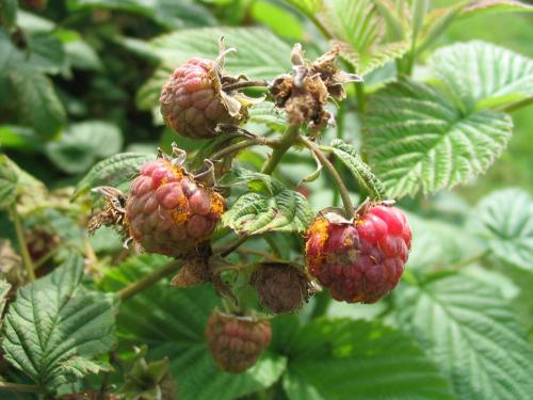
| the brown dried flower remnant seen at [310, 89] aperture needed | 14 mm |
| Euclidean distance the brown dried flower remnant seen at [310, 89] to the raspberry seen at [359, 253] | 28 mm |
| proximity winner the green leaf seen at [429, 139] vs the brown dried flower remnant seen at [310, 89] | The brown dried flower remnant |
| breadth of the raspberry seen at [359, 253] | 18 mm |
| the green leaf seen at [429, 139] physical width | 30 mm |
